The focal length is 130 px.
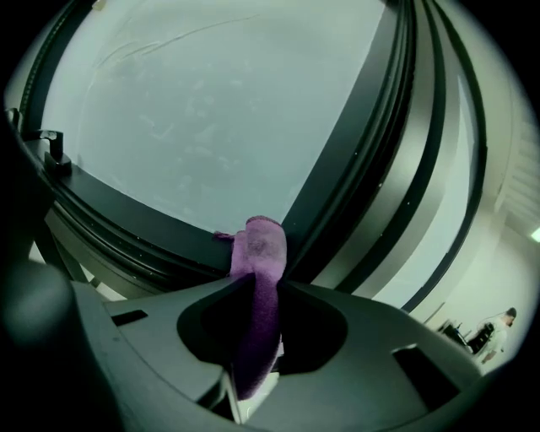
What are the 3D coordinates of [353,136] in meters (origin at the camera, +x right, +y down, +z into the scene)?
(0.069, -0.065, 0.084)

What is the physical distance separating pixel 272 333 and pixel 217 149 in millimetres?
176

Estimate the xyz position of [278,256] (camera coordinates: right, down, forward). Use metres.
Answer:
(0.007, 0.037, 0.111)

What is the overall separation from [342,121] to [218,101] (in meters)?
0.126

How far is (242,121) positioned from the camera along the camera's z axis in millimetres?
107

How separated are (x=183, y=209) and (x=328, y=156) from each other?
169 mm

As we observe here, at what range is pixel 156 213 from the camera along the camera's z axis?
12.6cm

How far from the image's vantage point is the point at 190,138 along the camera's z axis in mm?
106

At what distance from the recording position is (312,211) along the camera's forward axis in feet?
0.353

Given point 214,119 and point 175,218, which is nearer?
point 214,119

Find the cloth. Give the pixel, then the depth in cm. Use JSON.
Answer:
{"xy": [260, 252], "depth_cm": 11.1}

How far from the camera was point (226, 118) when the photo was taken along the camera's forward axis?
0.341 feet

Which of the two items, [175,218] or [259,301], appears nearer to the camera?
[259,301]

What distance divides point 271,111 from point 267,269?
14.8 cm

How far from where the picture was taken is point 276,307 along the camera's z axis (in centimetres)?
9.4

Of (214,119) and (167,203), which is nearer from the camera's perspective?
(214,119)

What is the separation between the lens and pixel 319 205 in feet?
0.333

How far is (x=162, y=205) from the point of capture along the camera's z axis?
0.422ft
